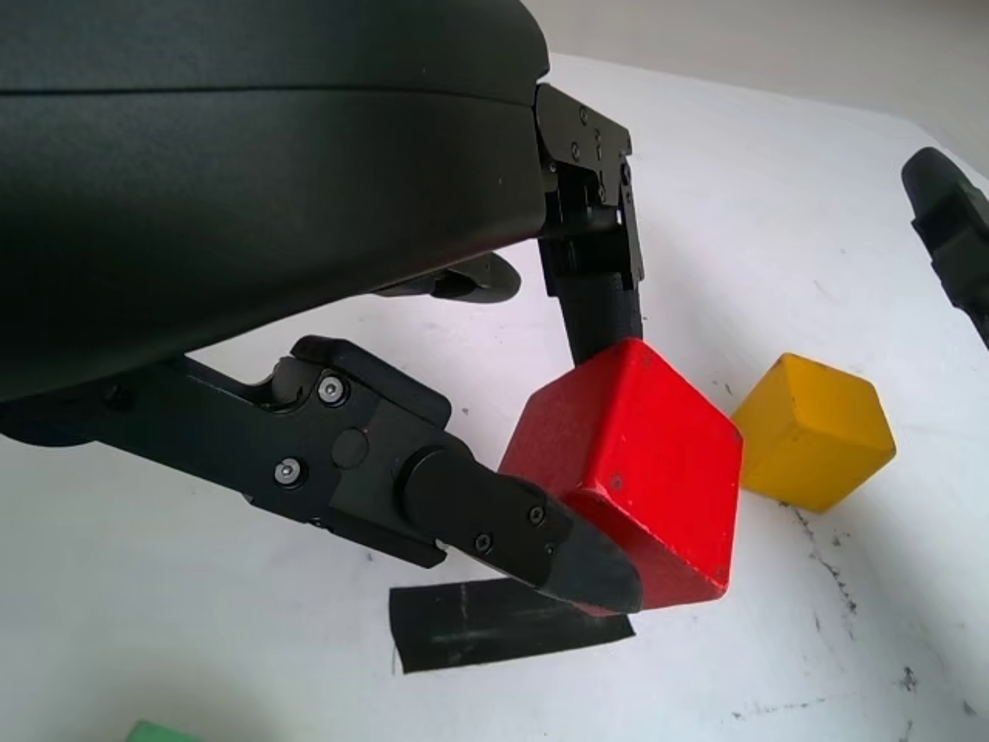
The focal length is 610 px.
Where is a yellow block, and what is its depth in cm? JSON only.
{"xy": [815, 432], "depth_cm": 23.4}
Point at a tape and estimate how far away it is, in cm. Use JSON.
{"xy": [495, 623], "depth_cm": 20.8}
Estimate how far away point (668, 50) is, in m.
0.569
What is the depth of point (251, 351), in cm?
24.9
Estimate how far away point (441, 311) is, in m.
0.285
